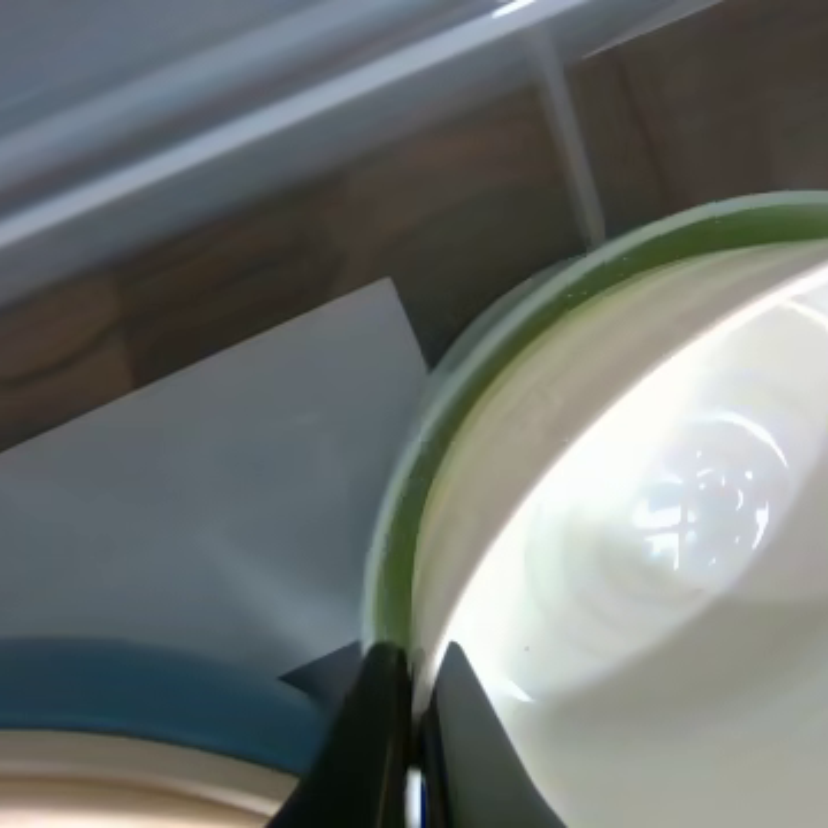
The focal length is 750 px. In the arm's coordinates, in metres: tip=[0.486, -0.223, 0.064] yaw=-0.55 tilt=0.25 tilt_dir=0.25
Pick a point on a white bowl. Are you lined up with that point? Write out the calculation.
White bowl: at (790, 530)
Going straight down, the gripper lands at: (366, 493)
Error right in the image ~ 0.077 m
Error up in the image ~ 0.000 m
Image right, in the arm's axes = (cos(yaw), sin(yaw)) = (cos(-0.55), sin(-0.55)) = (0.853, -0.523)
Image up, in the arm's axes = (-sin(yaw), cos(yaw)) = (0.523, 0.853)
Move = error right * image right + error up * image up = 0.077 * (0.853, -0.523) + 0.000 * (0.523, 0.853) = (0.066, -0.040) m
Goal = tip + move = (0.486, -0.223) + (0.066, -0.040) = (0.552, -0.263) m
Distance to move = sqrt(0.066**2 + (-0.040)**2) = 0.077 m
Lined up (within 0.02 m)? 0.077 >= 0.02, so no
